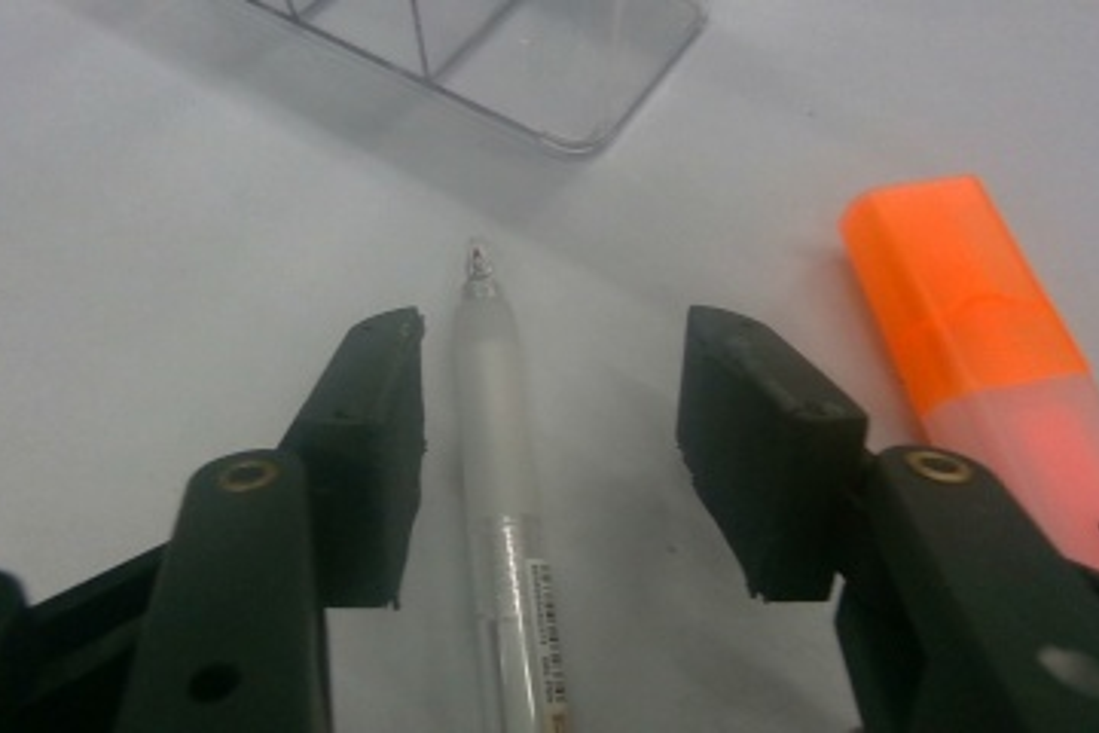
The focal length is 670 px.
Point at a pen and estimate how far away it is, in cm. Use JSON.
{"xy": [523, 679], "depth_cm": 9.3}
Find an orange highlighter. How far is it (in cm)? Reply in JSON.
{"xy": [1008, 404], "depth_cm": 9.8}
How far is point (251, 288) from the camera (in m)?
0.131
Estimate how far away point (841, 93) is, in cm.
14.9
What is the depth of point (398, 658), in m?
0.100
